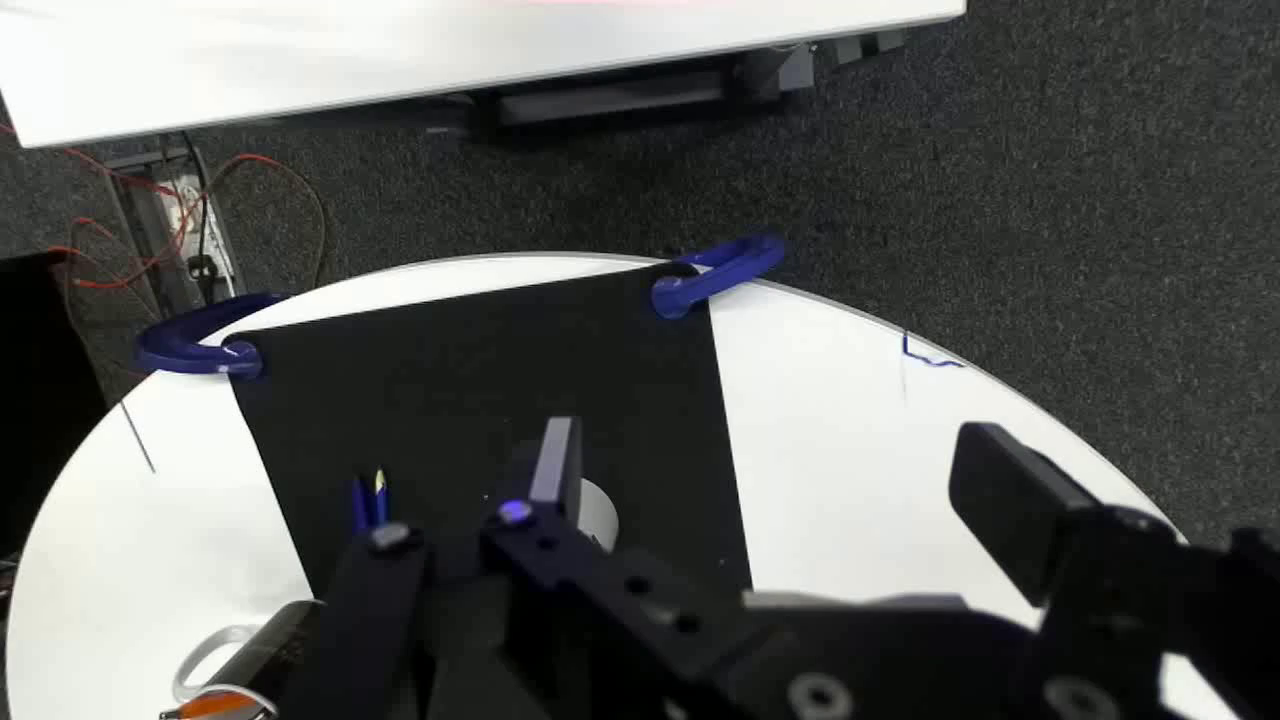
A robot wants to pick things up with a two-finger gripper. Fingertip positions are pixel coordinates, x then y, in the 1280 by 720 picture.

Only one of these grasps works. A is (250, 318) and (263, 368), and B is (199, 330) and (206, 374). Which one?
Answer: B

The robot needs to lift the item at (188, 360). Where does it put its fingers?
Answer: [[210, 385], [214, 320]]

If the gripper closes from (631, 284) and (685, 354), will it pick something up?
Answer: No

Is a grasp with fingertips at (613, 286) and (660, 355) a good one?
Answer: No

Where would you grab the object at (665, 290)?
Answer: [[692, 255], [716, 314]]

